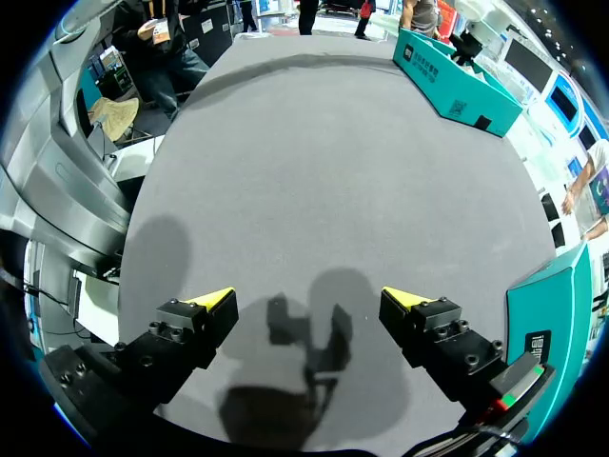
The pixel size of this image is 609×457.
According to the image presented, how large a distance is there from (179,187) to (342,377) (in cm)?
34.1

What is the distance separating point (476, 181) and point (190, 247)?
0.487 metres

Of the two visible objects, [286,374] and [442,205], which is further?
[442,205]

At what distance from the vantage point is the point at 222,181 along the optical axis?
0.269 metres

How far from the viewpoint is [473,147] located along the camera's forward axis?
324 mm

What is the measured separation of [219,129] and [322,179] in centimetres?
22.0

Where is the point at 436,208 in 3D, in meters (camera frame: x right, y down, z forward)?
(0.188, -0.016, 0.255)

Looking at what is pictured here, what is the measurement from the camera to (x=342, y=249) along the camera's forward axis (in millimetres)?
230

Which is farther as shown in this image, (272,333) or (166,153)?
(166,153)

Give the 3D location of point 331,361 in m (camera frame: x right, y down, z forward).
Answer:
(0.024, 0.152, 0.176)

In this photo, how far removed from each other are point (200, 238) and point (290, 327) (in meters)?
0.156

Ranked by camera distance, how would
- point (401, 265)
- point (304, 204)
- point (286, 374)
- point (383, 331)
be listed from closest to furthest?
point (286, 374), point (383, 331), point (401, 265), point (304, 204)

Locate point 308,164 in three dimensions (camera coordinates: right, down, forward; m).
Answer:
(0.000, -0.079, 0.282)

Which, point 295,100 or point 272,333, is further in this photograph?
point 295,100

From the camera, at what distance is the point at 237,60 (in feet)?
1.568

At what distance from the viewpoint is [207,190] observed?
0.263 metres

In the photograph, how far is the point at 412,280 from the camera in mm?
213

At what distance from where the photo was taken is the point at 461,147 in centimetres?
31.8

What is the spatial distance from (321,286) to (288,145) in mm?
211

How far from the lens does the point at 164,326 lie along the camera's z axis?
0.057m

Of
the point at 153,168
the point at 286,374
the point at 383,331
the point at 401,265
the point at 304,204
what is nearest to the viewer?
the point at 286,374

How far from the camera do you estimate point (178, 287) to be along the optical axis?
20.5cm

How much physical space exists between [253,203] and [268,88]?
301 mm
